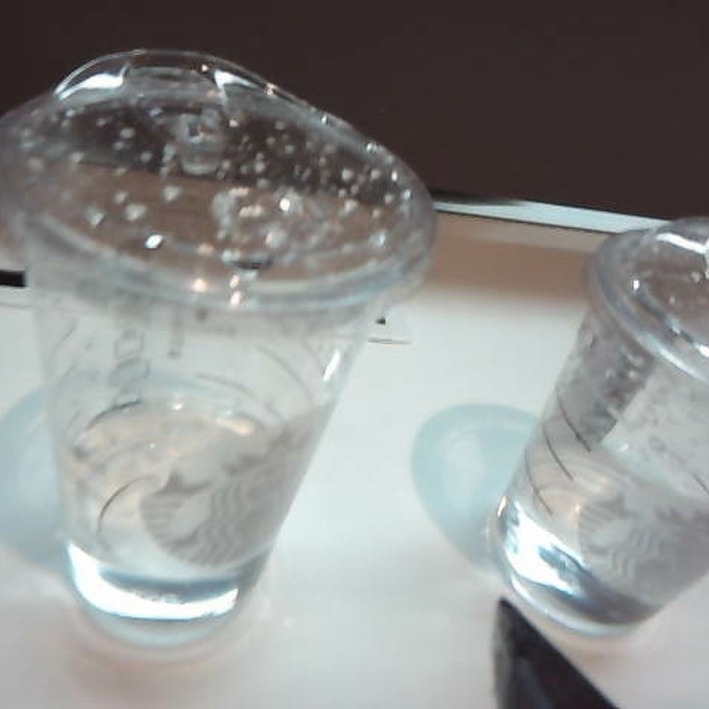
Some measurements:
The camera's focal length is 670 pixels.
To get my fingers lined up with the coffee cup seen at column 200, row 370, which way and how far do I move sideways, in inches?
0.4 inches left

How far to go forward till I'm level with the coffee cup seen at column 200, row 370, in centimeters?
5.1 centimeters

